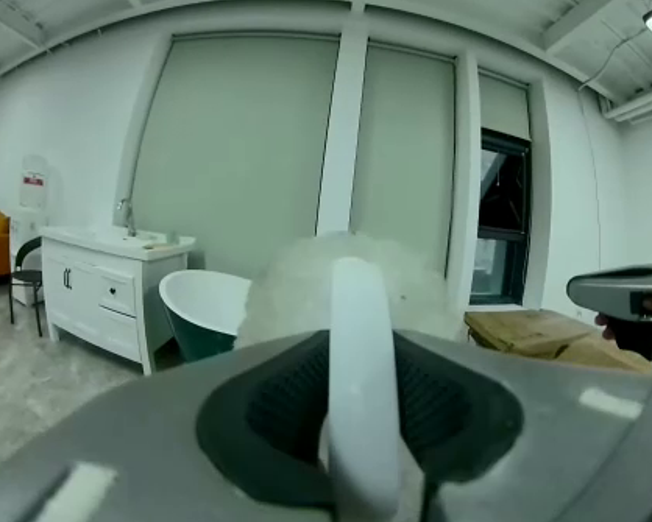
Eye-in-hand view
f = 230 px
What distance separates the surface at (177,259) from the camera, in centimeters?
134.5 cm
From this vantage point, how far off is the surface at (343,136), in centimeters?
136.0 cm
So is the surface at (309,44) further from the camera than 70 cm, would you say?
Yes
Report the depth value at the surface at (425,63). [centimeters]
135.3 cm
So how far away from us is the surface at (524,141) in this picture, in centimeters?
145.1 cm
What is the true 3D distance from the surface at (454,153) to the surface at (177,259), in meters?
2.027 m
